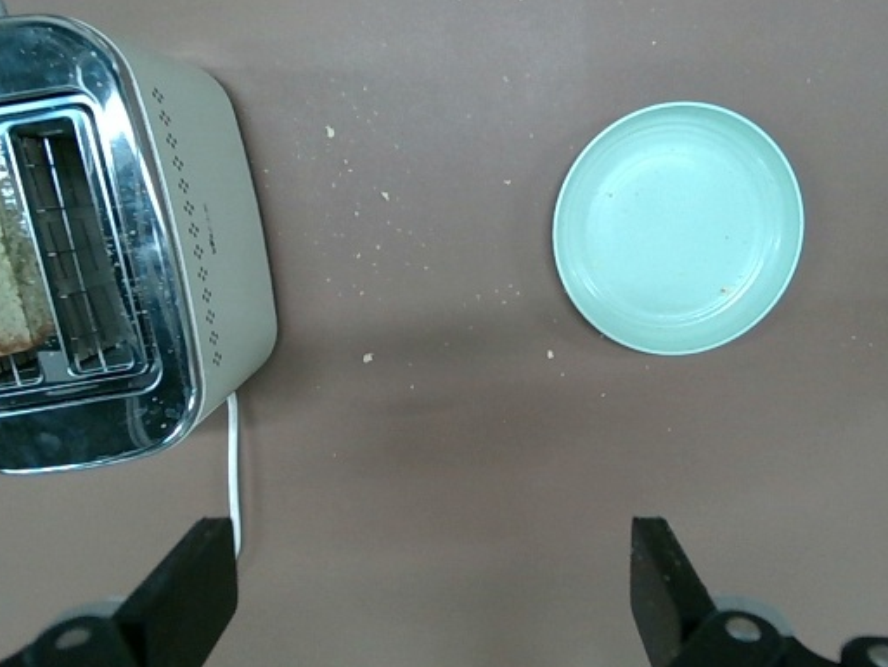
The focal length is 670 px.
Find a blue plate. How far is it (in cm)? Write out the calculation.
Location: (677, 219)
Opposite edges: (565, 285), (791, 172)
Size in pixels = √((791 - 565)² + (285 - 172)²) = 253 px
Actual size ≈ 19.7 cm
Depth = focal length · actual size / size in pixels = 670 · 19.7 / 253 = 52.2 cm
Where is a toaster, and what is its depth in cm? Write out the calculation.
Location: (109, 141)
Opposite edges: (97, 32), (97, 465)
Size in pixels = 465 - 32 = 433 px
Actual size ≈ 23.8 cm
Depth = focal length · actual size / size in pixels = 670 · 23.8 / 433 = 36.8 cm
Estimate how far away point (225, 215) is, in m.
0.452
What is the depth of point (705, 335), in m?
0.548
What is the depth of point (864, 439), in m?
0.579
